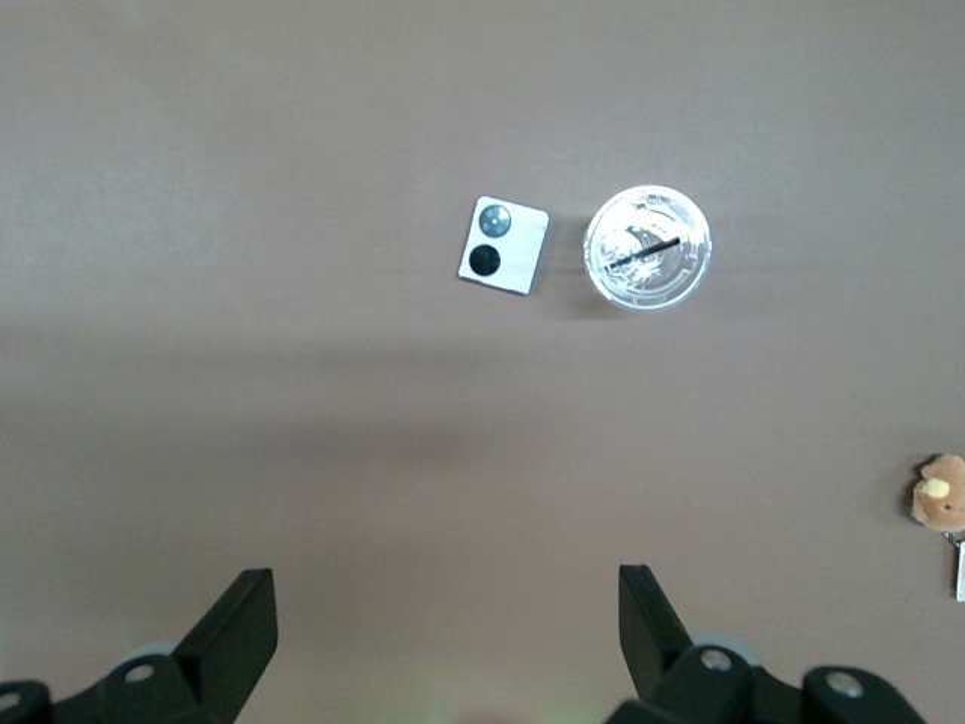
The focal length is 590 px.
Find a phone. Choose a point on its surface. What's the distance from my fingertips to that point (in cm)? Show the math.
Where the fingertips would meet: at (447, 576), depth ≈ 16.4 cm
Phone: at (504, 245), depth ≈ 59.3 cm
Forward = object depth − fingertip depth = 59.3 − 16.4 = 42.9 cm
Right of the fingertips ≈ 2.9 cm
Down from the fingertips ≈ -18.1 cm
Total distance = √(forward² + right² + down²) = √(42.9² + 2.9² + (-18.1)²) = 46.7 cm
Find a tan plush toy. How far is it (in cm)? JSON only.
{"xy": [941, 490], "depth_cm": 58.2}
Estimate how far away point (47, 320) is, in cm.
64.6
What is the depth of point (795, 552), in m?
0.633
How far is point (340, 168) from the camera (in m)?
0.601
